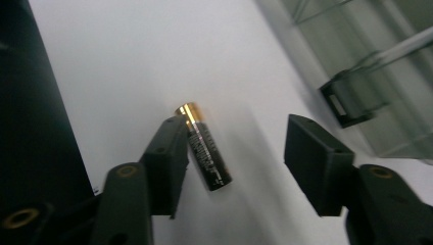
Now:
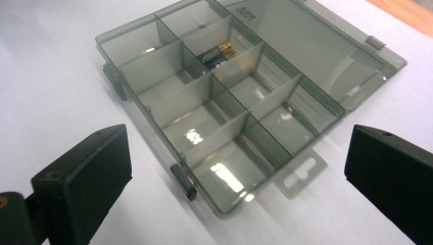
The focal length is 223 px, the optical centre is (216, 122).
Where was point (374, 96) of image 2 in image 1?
out of view
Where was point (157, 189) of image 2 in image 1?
[289, 104]
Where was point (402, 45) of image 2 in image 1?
out of view
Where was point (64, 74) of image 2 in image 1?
out of view
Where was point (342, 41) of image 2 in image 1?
out of view
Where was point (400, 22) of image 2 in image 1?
out of view
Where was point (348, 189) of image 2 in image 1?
out of view
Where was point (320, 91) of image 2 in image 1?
out of view
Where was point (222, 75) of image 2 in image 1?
out of view
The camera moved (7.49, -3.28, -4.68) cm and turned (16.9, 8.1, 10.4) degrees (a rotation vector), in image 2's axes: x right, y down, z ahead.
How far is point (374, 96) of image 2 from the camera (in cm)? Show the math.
In image 1: out of view, so can't triangulate
Depth ≈ 23.8 cm
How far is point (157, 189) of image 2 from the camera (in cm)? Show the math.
In image 1: (289, 104)
Lens distortion: small
Corrected for the turn = (289, 104) rotated by (-16.9, -8.1, -10.4) degrees = (258, 160)
Parallax in x = 258 - 157 = 101 px
Pixels from centre = 258 - 216 = 42 px
Depth = (focal length · move right - pixels from centre · move ahead) / parallax = (223 · 7.49 - 42 · (-4.68)) / 101 = (1670.27 - (-196.56)) / 101 = 1866.83 / 101 = 18.5 cm
